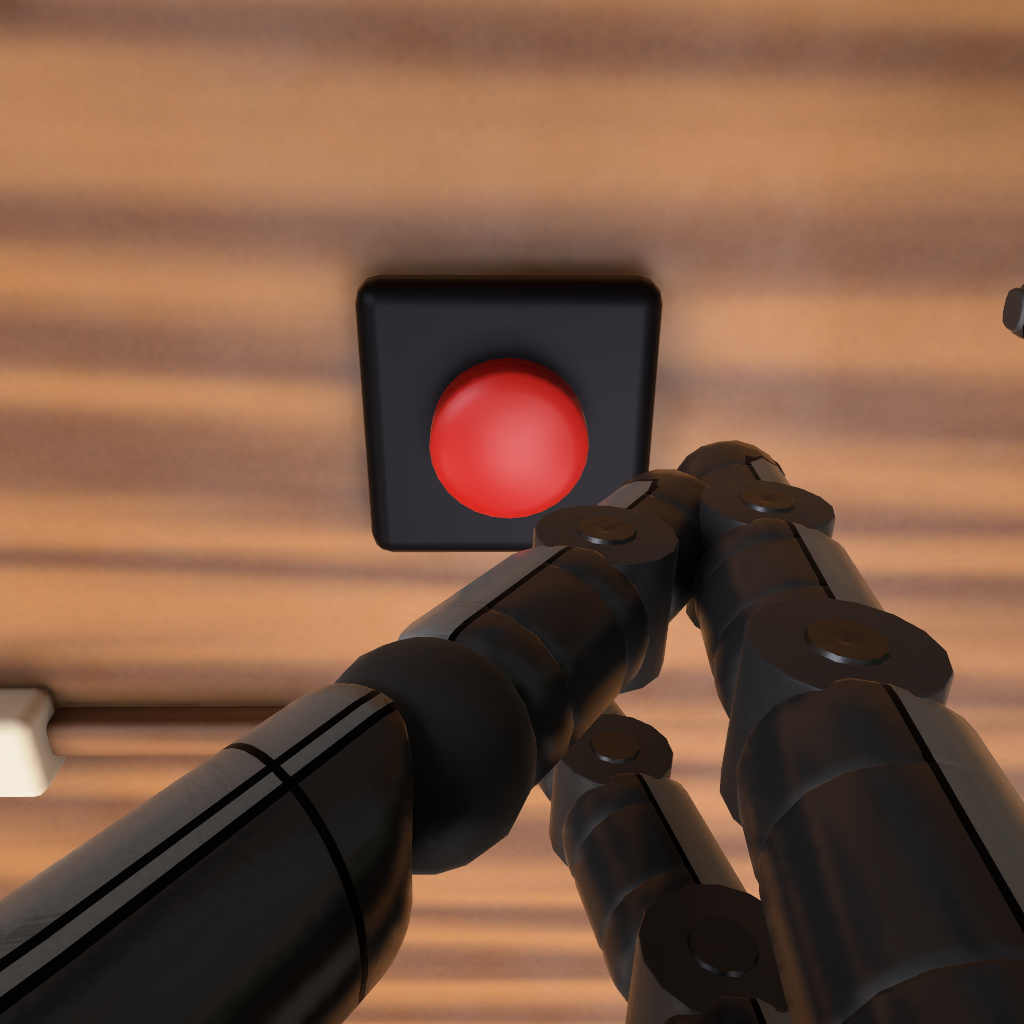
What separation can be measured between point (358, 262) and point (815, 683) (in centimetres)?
25.9

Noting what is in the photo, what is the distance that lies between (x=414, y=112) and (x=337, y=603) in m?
0.183

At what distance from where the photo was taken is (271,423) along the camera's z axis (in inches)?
12.93

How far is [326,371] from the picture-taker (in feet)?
1.049

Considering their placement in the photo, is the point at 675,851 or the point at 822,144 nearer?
the point at 675,851

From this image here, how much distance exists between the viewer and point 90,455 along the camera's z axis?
1.093 ft

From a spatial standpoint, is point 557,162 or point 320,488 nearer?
point 557,162

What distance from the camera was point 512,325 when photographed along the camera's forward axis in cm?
29.3

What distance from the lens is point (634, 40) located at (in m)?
0.274

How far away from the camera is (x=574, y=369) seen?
30.0 cm

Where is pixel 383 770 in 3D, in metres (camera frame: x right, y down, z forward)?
(-0.009, 0.018, 0.063)

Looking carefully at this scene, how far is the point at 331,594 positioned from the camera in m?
0.362

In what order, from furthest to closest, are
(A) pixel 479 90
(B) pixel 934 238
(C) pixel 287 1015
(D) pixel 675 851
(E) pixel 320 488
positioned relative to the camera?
(E) pixel 320 488 → (B) pixel 934 238 → (A) pixel 479 90 → (D) pixel 675 851 → (C) pixel 287 1015

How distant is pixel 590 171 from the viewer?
0.291m

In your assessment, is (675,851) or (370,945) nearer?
(370,945)

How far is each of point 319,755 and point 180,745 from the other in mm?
347

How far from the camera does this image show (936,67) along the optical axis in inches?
10.95

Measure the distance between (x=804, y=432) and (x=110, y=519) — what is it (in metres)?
0.260

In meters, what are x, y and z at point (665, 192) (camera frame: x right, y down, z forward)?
(0.049, -0.102, 0.294)

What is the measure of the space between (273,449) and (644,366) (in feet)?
0.448

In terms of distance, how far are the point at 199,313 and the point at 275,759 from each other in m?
0.277

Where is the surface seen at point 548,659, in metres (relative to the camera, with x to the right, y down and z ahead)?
(0.003, 0.013, 0.081)

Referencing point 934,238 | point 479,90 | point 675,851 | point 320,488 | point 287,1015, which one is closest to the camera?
point 287,1015
